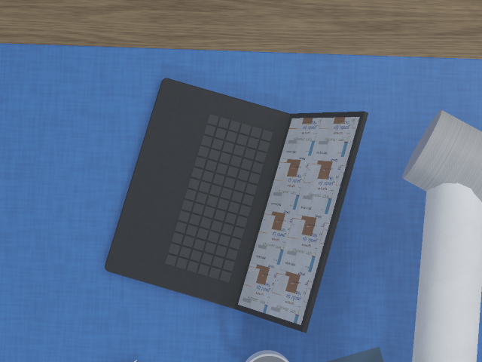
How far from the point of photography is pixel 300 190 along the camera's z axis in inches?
59.70

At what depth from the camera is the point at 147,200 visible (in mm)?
1600

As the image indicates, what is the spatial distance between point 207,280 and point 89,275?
0.198 meters

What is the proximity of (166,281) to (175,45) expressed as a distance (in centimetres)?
98.3

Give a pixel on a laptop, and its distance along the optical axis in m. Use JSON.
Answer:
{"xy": [236, 201], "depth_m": 1.600}

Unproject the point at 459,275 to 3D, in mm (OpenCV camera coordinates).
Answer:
(283, 122, 1234)

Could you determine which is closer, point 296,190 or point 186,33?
point 296,190

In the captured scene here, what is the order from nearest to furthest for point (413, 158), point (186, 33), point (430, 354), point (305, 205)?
point (430, 354) < point (413, 158) < point (305, 205) < point (186, 33)

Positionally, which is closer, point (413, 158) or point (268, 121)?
point (413, 158)

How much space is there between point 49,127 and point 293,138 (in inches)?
16.40

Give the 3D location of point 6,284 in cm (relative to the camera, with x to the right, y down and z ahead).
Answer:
(-39.3, 17.3, 159.5)

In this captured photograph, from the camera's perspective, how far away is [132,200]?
1.599 metres

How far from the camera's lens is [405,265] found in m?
1.602

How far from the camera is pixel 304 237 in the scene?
57.74 inches

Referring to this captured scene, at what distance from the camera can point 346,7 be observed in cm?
243.6

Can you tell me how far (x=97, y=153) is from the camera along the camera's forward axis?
5.316ft

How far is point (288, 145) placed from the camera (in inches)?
62.60

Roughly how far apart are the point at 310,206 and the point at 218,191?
0.191m
